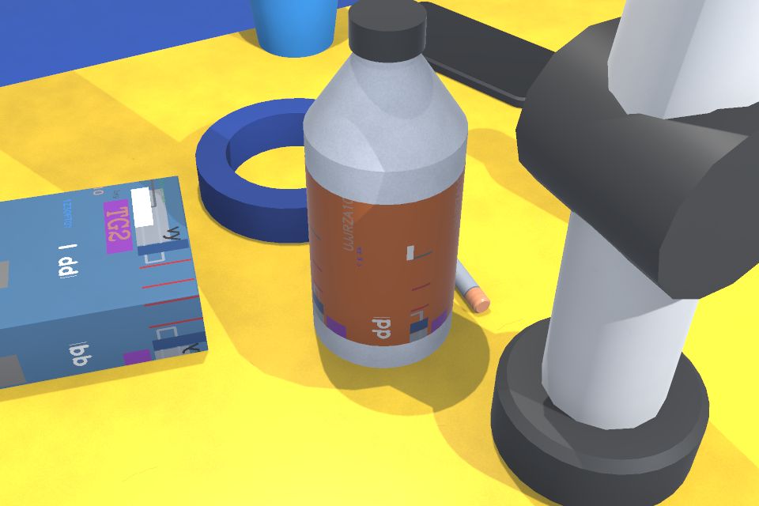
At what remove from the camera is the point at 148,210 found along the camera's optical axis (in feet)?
1.49

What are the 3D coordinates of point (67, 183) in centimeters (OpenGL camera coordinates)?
(-18.3, 4.0, -53.3)

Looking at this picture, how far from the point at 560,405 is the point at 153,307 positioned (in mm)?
183

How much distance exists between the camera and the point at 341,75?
0.36m

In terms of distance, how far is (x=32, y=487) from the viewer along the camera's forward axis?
0.38m

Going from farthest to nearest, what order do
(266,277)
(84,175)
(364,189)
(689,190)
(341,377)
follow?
(84,175), (266,277), (341,377), (364,189), (689,190)

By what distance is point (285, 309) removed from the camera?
17.97 inches

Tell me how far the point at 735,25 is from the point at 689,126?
31mm

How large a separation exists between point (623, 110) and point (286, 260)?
245 millimetres

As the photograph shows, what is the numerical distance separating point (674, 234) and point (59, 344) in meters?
0.27

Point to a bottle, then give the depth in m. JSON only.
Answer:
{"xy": [384, 193], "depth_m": 0.360}

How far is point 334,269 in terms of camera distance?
397mm

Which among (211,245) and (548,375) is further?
(211,245)

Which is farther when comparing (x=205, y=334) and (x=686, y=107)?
(x=205, y=334)

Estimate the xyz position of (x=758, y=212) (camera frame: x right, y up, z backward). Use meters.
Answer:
(0.118, 0.013, -0.284)

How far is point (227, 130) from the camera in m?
0.53

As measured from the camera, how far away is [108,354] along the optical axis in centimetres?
41.9

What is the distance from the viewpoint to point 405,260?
15.15 inches
